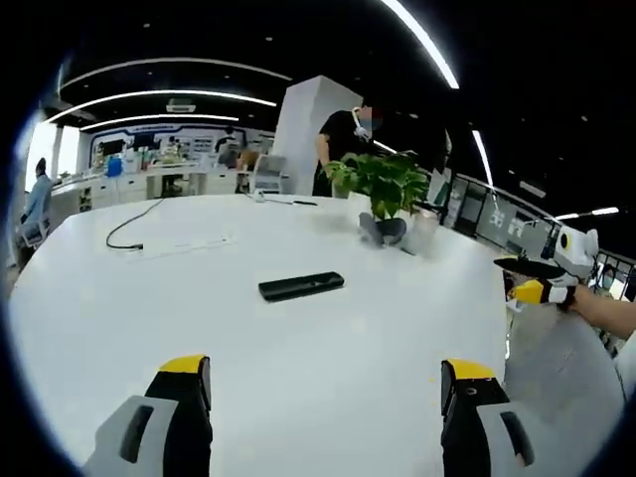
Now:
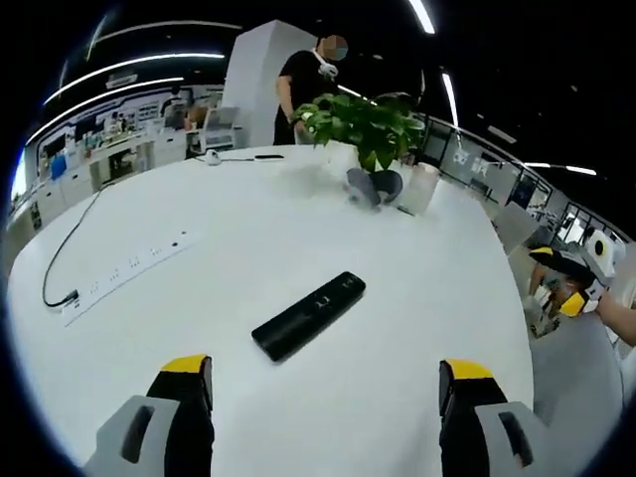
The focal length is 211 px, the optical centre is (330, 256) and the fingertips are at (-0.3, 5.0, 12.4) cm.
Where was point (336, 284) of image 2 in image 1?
[324, 277]
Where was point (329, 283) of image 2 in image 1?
[319, 275]
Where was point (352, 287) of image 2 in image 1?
[334, 281]
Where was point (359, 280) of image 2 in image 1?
[340, 278]
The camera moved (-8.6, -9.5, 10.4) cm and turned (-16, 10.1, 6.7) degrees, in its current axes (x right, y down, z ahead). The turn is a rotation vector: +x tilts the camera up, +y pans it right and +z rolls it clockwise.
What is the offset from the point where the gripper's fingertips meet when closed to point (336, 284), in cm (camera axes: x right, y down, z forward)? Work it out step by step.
Match in image 1: (324, 277)
Lens distortion: small
Without the rotation = (324, 277) rotated by (16, -10.1, -6.7) degrees = (285, 220)
Parallax in y = 220 - 284 = -64 px
Pixels from centre = 220 - 256 = -36 px
Depth = (focal length × move down - pixels from centre × move ahead) / parallax = (211 × (-9.5) - (-36) × 10.4) / (-64) = (-2004.5 - (-374.4)) / (-64) = -1630.1 / (-64) = 25.5 cm
Right of the camera = (x - centre x) × depth / focal length = (336 - 330) × 25.5 / 211 = 0.7 cm
Down from the camera = (y - centre y) × depth / focal length = (284 - 256) × 25.5 / 211 = 3.4 cm
Offset = (right, down, depth) - fingertips = (0.7, 3.4, 25.5) - (-0.3, 5.0, 12.4) = (1.0, -1.6, 13.1) cm
Between the fingers? no
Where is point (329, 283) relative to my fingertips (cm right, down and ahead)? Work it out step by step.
Match in image 1: (319, 275)
Lens distortion: small
Without the rotation = (319, 275) rotated by (16, -10.1, -6.7) degrees = (279, 219)
Parallax in y = 219 - 283 = -64 px
Pixels from centre = 219 - 256 = -37 px
Depth = (focal length × move down - pixels from centre × move ahead) / parallax = (211 × (-9.5) - (-37) × 10.4) / (-64) = (-2004.5 - (-384.8)) / (-64) = -1619.7 / (-64) = 25.3 cm
Right of the camera = (x - centre x) × depth / focal length = (329 - 330) × 25.3 / 211 = -0.1 cm
Down from the camera = (y - centre y) × depth / focal length = (283 - 256) × 25.3 / 211 = 3.2 cm
Offset = (right, down, depth) - fingertips = (-0.1, 3.2, 25.3) - (-0.3, 5.0, 12.4) = (0.2, -1.8, 12.9) cm
Between the fingers? no
